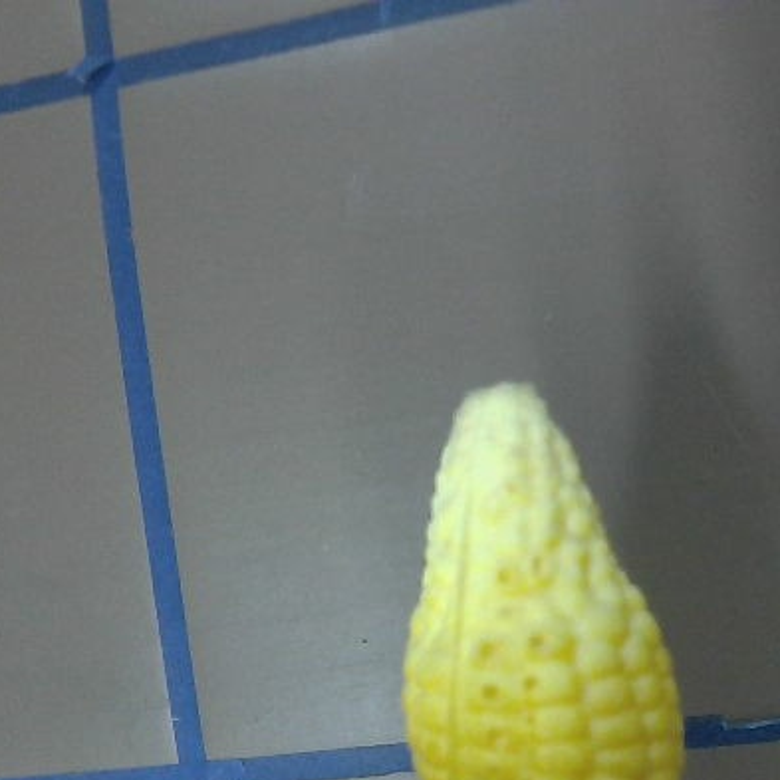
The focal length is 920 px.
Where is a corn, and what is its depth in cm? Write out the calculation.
Pixel: (546, 739)
Endpoints: (405, 668), (671, 668)
Size in the image = 671 − 405 = 266 px
Real size ≈ 4.0 cm
Distance from the camera = focal length × real size / size in the image = 920 × 4.0 / 266 = 13.8 cm
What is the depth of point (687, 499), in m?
0.293
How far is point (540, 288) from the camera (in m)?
0.298
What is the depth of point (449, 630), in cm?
13.4
